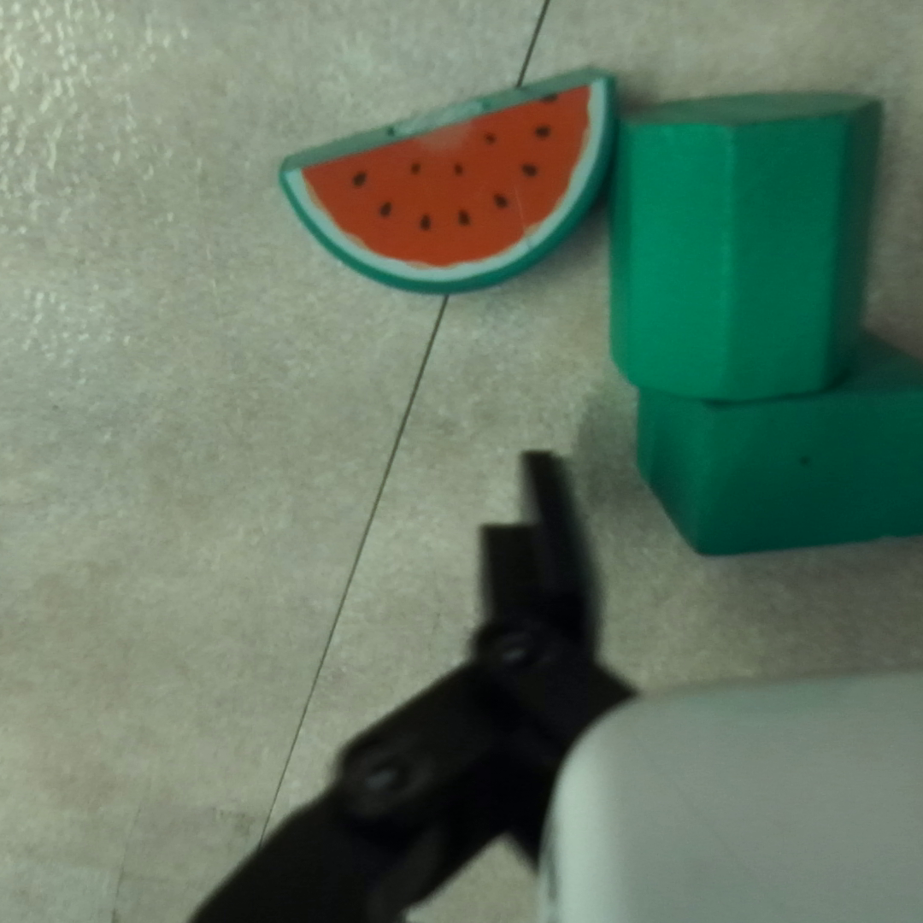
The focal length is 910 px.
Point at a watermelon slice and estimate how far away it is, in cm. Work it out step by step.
Location: (451, 191)
Edges: (320, 241), (612, 152)
Size in the image = sqrt((612 - 320)**2 + (241 - 152)**2) = 305 px
Actual size ~ 4.7 cm
Distance = focal length * actual size / size in the image = 910 * 4.7 / 305 = 14.0 cm
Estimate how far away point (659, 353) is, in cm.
14.0
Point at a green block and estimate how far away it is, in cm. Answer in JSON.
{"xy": [811, 465], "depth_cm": 14.3}
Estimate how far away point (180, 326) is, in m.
0.163
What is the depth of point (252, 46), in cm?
14.5
